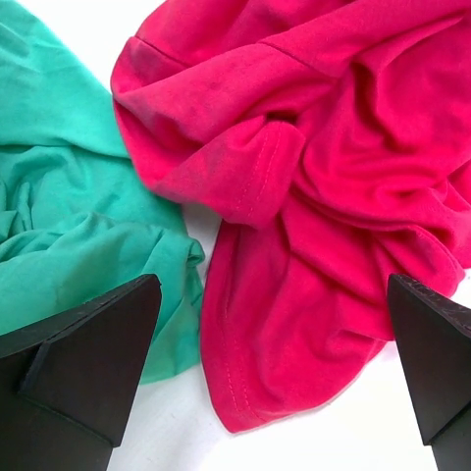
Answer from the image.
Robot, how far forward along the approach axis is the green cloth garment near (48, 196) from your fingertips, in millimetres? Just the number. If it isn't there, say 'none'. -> 92
